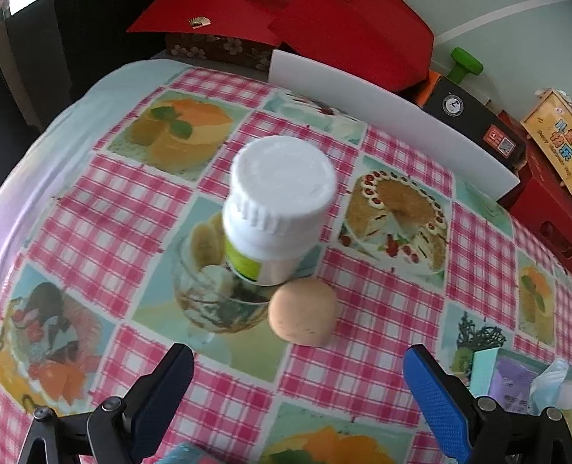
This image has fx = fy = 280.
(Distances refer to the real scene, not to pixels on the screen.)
[request] Compute the norm of the vector from point (366, 63) to point (299, 43). Reply in plain English.
[reply] It comes to 0.095 m.
[request] closer to camera: point (216, 181) or point (202, 446)? Reply in plain English.
[reply] Point (202, 446) is nearer.
[request] What's the camera depth reading for point (94, 212)? Reply in plain English.
[reply] I'd say 0.198 m.
[request] Please report the distance between the lens and point (448, 73). Reply in plain English.
[reply] Roughly 0.461 m.
[request] is the camera less than 0.18 m away from point (366, 63)
[reply] no
[request] Can you measure point (448, 73) to point (505, 181)? Reply in plain English.
[reply] Roughly 0.320 m in a straight line.
[request] For this image, determine the depth of point (299, 43). Reply in plain English.
[reply] About 0.313 m from the camera.
[request] Guess how far point (505, 181) is from the lens. Reply in plain English.
[reply] It's roughly 0.313 m from the lens.
